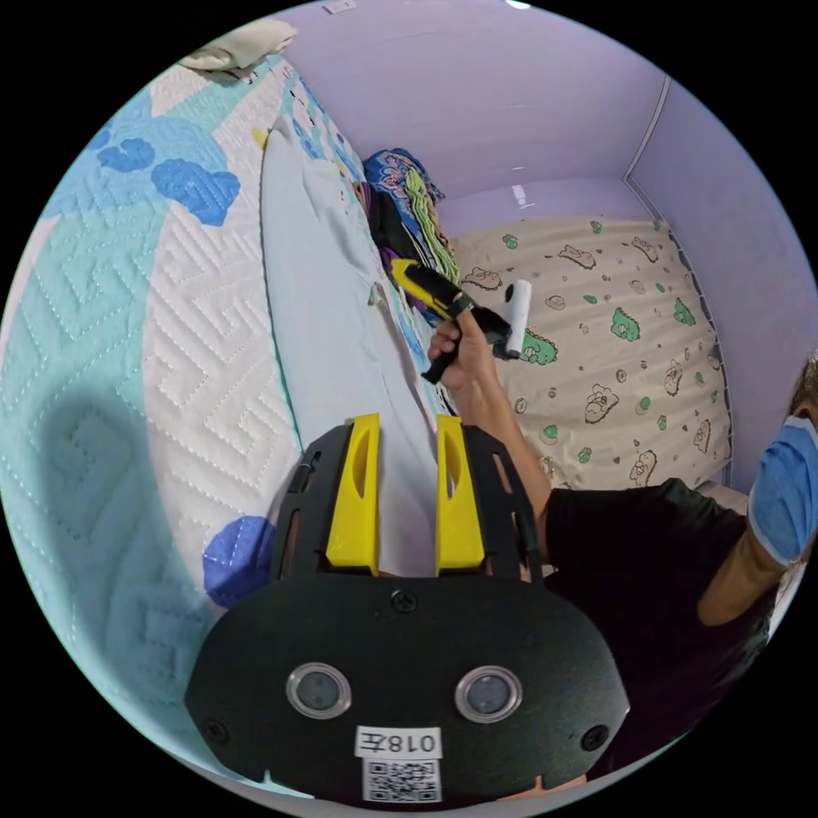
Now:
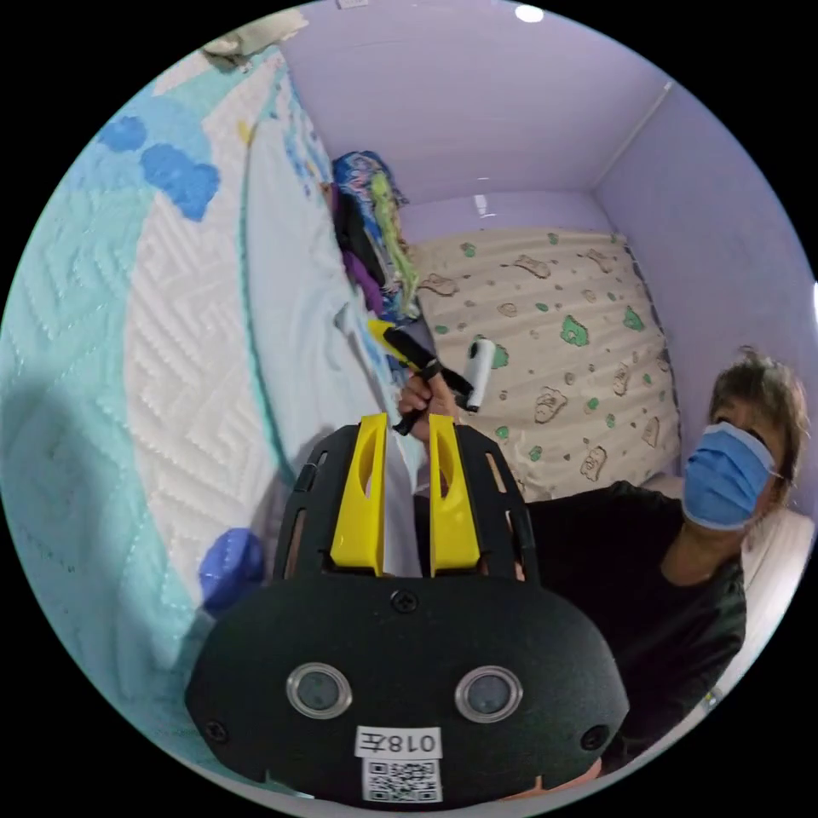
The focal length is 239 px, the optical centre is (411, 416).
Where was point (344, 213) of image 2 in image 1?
[379, 210]
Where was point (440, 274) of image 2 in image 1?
[483, 268]
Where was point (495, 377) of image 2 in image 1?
[544, 372]
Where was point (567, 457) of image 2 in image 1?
[616, 460]
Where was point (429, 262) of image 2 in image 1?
[472, 255]
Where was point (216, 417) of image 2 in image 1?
[237, 408]
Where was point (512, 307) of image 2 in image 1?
[560, 299]
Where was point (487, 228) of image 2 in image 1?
[528, 218]
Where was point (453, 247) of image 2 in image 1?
[495, 239]
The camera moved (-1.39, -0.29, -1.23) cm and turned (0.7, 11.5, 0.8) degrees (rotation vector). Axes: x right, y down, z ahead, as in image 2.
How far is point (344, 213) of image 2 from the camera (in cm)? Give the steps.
In image 1: (379, 210)
Lens distortion: too large to triangulate
Depth: about 57.8 cm
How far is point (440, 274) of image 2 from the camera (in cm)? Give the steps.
In image 1: (483, 268)
Lens distortion: too large to triangulate
Depth: about 152.2 cm
